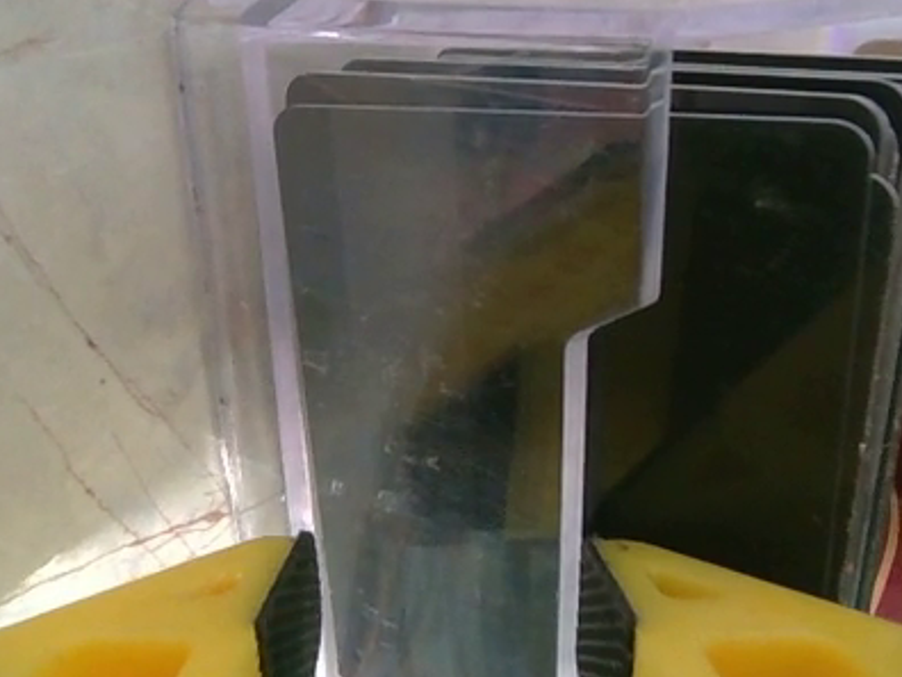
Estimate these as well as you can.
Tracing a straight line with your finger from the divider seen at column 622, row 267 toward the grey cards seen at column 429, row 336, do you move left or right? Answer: left
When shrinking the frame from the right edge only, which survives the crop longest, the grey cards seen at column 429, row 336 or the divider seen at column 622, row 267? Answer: the grey cards
